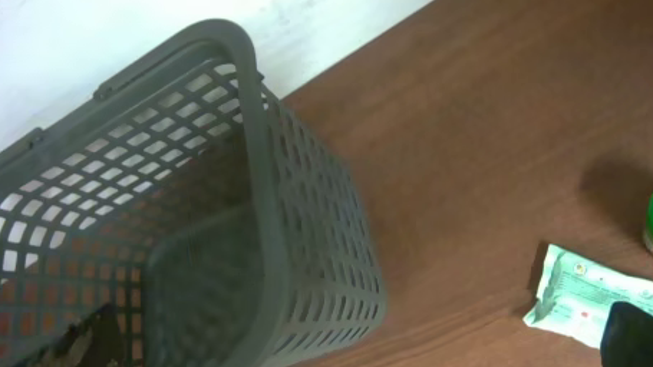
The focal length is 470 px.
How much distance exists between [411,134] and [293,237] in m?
0.297

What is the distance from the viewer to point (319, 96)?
691mm

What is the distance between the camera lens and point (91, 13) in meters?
0.526

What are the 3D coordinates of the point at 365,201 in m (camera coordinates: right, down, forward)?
(0.051, 0.023, 0.599)

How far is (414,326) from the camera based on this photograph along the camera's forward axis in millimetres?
521

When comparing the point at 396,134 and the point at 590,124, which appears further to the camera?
the point at 396,134

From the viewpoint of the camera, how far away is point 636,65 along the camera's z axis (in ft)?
1.547

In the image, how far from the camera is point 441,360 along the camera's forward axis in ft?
1.625

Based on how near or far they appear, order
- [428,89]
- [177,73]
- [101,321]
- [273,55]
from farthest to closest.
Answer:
[273,55]
[428,89]
[177,73]
[101,321]

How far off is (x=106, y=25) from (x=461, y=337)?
1.726ft

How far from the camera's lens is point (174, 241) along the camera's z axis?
712 mm

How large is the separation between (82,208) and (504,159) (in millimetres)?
525

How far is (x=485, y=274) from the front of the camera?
0.496 m

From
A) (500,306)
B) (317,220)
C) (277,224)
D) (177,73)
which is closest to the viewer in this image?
(277,224)

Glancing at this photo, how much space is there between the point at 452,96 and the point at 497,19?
0.392 ft

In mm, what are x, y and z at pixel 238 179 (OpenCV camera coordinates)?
(-113, -5, 625)

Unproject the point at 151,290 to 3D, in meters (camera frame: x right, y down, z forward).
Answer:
(-0.249, 0.152, 0.700)

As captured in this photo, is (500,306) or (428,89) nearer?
(500,306)

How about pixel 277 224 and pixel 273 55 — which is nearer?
pixel 277 224

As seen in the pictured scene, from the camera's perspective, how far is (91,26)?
54.0cm

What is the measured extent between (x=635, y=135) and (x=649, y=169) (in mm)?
40

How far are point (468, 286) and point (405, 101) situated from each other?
9.93 inches

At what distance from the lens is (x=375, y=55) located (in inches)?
26.00
